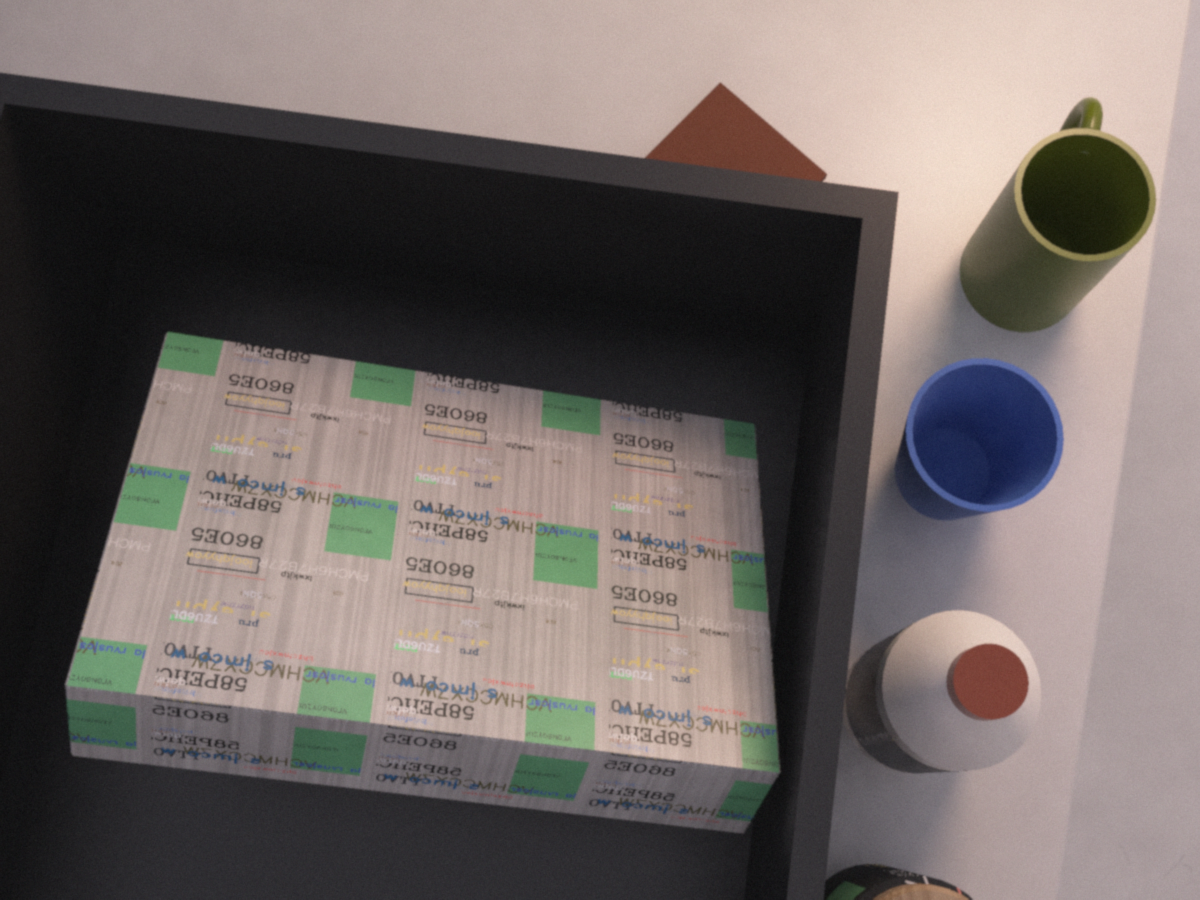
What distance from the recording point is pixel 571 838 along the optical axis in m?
0.759

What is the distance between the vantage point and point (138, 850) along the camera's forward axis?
75.8 centimetres

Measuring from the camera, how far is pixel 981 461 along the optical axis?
79.9 centimetres

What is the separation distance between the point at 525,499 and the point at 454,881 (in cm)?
20.2

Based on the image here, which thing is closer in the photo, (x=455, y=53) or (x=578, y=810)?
(x=578, y=810)

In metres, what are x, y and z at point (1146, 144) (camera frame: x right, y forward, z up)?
(0.299, 0.841, 0.167)

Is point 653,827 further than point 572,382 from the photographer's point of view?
No

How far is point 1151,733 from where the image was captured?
55.12 inches

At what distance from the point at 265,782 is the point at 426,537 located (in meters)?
0.183

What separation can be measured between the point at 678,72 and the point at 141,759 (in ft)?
1.522

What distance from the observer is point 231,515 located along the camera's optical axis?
65.5 cm

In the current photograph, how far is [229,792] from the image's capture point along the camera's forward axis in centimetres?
76.4

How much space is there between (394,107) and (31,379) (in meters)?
0.248

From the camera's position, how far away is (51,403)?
762 millimetres

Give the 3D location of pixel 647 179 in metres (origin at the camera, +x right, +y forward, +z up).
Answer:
(0.020, 0.656, 0.115)

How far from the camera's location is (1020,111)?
846 mm

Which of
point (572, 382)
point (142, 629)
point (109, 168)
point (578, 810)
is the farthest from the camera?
point (572, 382)
